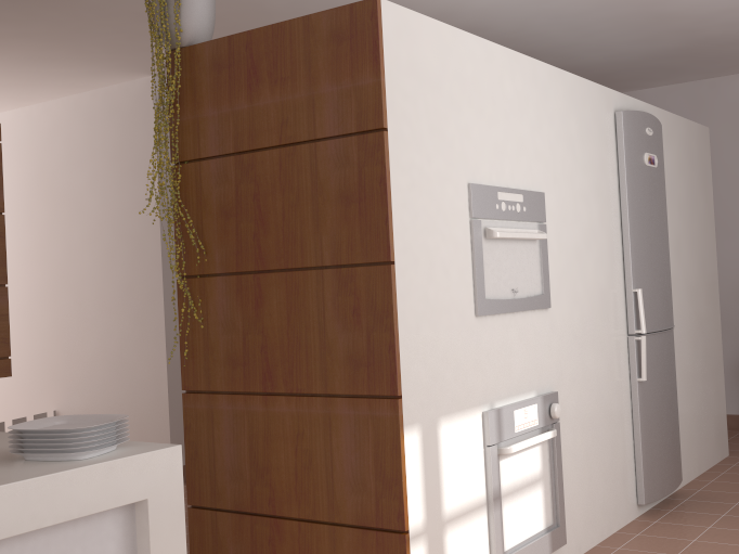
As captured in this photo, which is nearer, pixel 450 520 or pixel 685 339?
pixel 450 520

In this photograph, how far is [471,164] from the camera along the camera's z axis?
3.32m

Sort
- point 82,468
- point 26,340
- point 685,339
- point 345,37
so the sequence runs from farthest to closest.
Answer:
point 26,340 → point 685,339 → point 345,37 → point 82,468

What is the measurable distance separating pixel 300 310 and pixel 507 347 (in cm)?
84

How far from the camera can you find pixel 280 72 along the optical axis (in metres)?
3.08

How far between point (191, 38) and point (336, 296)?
1.08 metres

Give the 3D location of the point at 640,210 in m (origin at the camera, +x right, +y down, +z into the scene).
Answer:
(1.29, -0.31, 4.60)

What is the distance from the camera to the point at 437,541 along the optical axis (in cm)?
300

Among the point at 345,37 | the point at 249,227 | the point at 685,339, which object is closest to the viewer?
the point at 345,37

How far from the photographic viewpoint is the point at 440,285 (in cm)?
310

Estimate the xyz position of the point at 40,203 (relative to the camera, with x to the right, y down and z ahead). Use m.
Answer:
(-2.23, -0.50, 6.47)

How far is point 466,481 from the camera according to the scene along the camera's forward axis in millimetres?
3176

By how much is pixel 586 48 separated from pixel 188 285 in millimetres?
3430

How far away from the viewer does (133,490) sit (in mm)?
2037

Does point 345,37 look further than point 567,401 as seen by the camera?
No

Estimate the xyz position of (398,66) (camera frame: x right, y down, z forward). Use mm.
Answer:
(88, -647, 2952)

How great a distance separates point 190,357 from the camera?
333cm

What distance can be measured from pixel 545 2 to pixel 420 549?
2961 mm

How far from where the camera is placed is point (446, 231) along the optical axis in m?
3.15

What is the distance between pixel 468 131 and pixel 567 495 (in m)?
1.54

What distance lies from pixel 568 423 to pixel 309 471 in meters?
1.30

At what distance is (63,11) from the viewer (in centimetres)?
446

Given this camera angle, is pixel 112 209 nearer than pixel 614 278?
No
